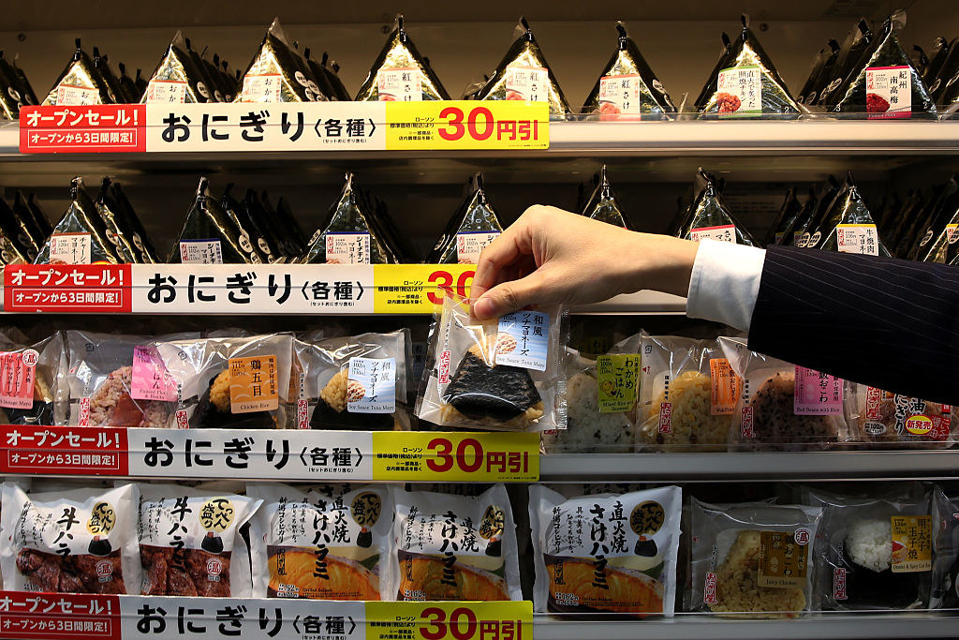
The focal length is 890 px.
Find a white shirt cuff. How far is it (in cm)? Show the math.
Position in the image: (725, 283)
Edge pixels: (716, 320), (733, 244)
Span in the image = sqrt((733 - 716)**2 + (320 - 244)**2) = 78 px
Physical span ~ 5.8 cm
Distance = focal length * physical span / span in the image = 890 * 5.8 / 78 = 66.2 cm
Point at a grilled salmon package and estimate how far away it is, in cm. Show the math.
Position in the image: (606, 552)
Edge pixels: (533, 552), (677, 552)
Span in the image = 677 - 533 = 144 px
Physical span ~ 13.4 cm
Distance = focal length * physical span / span in the image = 890 * 13.4 / 144 = 82.8 cm
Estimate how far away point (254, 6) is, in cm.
104.4
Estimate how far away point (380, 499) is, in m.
0.847
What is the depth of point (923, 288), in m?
0.631
